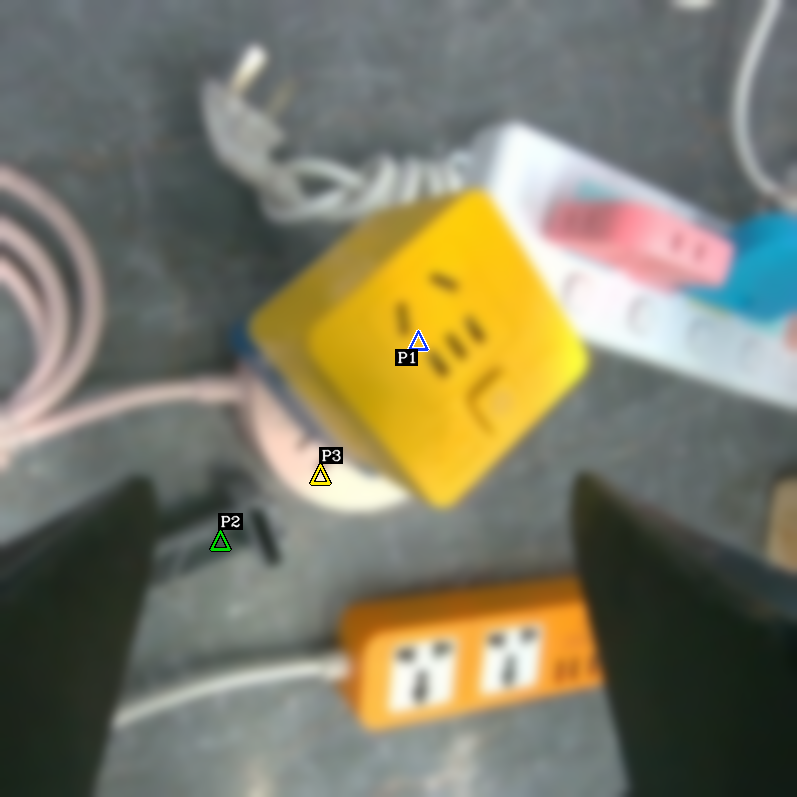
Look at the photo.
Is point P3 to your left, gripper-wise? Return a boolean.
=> true
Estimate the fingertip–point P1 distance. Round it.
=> 4 cm
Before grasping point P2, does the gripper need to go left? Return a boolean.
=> true
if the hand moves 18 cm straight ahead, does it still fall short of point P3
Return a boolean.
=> false
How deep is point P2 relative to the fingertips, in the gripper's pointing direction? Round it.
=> 6 cm
